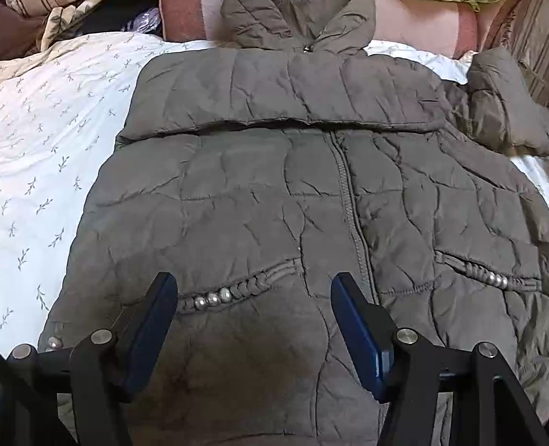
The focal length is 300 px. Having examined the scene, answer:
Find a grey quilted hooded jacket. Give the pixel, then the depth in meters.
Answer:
(305, 206), 0.262 meters

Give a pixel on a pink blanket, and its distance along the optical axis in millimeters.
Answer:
[410,19], 497 millimeters

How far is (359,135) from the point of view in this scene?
1.102 feet

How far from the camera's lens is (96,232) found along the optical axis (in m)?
0.24

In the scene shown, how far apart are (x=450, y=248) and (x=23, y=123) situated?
66.7 centimetres

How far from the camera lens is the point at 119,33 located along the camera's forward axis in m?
0.48

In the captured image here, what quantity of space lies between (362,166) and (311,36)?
33.9 centimetres

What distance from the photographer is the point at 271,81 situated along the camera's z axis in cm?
26.2

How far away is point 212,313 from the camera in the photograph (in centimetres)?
20.4

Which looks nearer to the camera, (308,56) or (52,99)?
(308,56)

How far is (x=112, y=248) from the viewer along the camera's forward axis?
22.9cm

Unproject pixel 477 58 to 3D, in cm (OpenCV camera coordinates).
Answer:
(33.4, -25.2, 33.3)

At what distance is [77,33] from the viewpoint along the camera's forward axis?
476 millimetres

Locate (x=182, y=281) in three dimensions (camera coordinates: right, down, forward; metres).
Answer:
(-0.070, 0.045, 0.215)

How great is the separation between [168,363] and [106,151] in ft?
0.94

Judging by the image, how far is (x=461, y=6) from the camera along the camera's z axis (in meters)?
0.47

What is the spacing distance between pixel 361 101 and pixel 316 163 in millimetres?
81

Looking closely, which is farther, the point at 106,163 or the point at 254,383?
the point at 106,163

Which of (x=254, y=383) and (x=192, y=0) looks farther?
(x=192, y=0)
